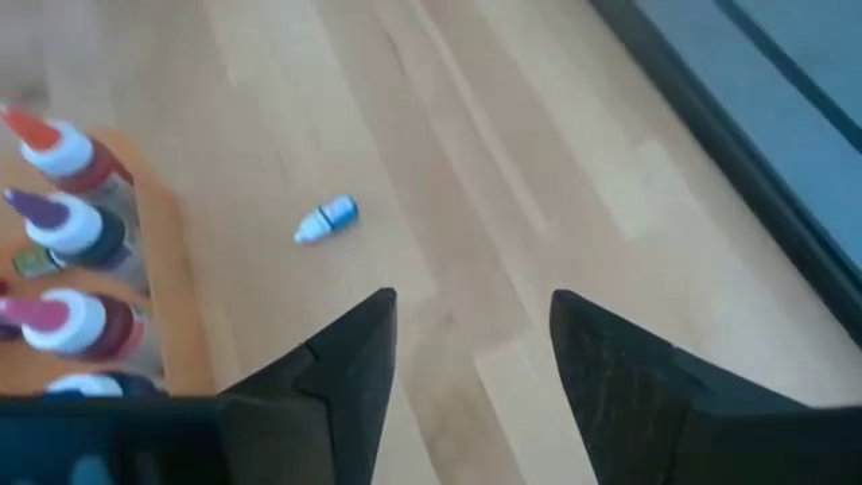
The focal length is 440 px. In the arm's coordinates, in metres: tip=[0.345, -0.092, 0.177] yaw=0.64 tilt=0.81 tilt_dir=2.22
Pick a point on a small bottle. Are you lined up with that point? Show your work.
Small bottle: pixel (88, 237)
Spot straight below the gripper: (449, 400)
Gap right in the picture ~ -0.187 m
Gap up in the picture ~ 0.067 m
Picture right, in the arm's axes = (cos(yaw), sin(yaw)) = (cos(0.64), sin(0.64)) = (0.802, 0.597)
Picture up, in the arm's axes = (-sin(yaw), cos(yaw)) = (-0.597, 0.802)
Move = gap right * picture right + gap up * picture up = -0.187 * (0.802, 0.597) + 0.067 * (-0.597, 0.802) = (-0.190, -0.058) m
Target = tip + move = (0.345, -0.092) + (-0.190, -0.058) = (0.155, -0.150) m
Distance to move = sqrt((-0.190)**2 + (-0.058)**2) = 0.199 m
Lined up (within 0.02 m)? 0.199 >= 0.02, so no
